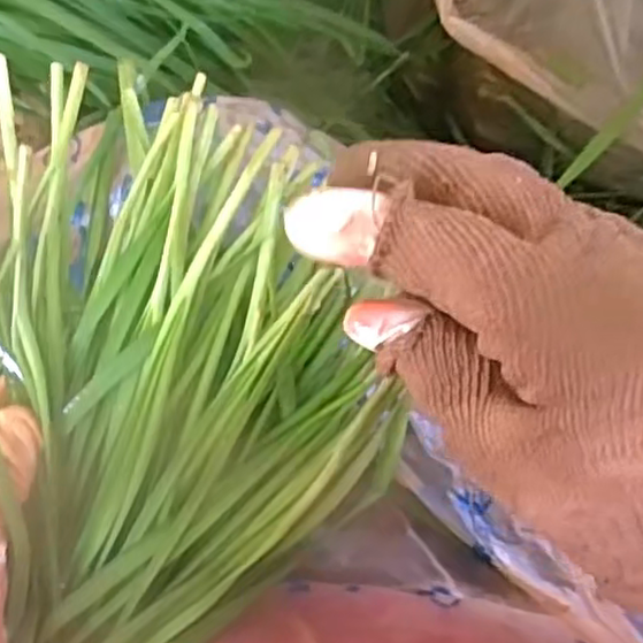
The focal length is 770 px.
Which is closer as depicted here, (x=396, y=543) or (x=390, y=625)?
(x=390, y=625)

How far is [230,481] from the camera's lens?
0.902ft

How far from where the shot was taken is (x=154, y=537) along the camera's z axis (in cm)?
26.9

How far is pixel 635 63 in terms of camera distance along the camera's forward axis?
17.77 inches

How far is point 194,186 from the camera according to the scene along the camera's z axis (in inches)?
10.87

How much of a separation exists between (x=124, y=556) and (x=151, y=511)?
2.1 centimetres

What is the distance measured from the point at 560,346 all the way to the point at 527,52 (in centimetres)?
34.2

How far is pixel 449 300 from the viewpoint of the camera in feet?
0.699

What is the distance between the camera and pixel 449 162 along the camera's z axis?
0.765 feet

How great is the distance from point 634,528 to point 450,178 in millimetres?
108

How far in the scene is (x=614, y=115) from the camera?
18.03 inches

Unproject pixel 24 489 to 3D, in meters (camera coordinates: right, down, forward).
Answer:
(-0.113, 0.064, 0.271)

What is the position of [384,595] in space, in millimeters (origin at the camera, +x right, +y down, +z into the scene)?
(26, 115, 315)

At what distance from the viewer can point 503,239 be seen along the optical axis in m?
0.212

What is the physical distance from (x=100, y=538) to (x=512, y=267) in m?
0.172

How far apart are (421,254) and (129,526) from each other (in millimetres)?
145

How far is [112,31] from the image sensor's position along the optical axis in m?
0.486

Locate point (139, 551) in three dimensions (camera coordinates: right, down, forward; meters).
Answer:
(-0.068, 0.086, 0.269)

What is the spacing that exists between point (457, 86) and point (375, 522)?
0.415 meters
